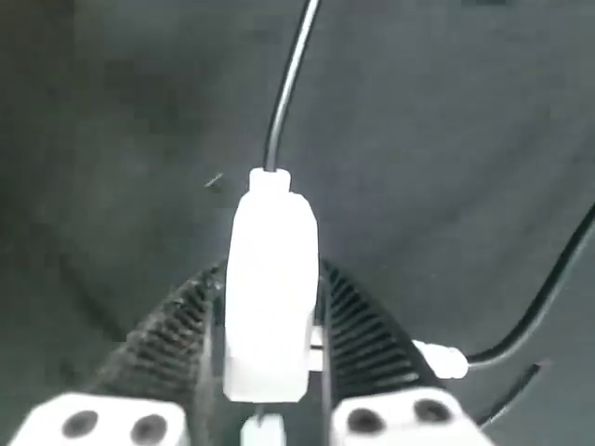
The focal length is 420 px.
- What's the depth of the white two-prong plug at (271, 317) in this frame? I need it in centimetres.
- about 11.5 cm
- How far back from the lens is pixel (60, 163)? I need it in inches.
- about 6.7 in
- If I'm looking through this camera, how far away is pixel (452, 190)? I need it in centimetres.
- about 19.7 cm
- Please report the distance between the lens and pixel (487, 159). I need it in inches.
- about 7.6 in
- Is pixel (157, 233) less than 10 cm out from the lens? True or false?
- false
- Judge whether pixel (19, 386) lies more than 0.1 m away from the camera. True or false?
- true
